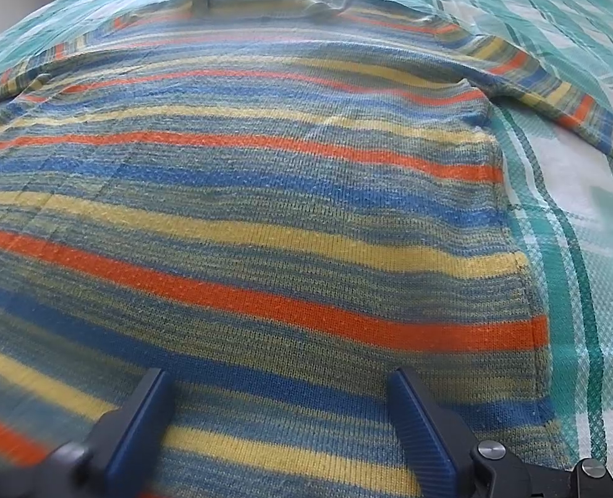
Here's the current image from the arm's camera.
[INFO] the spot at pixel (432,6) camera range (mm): 388
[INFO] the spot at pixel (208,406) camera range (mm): 94
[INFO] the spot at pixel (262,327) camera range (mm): 109
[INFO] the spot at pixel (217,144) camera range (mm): 170
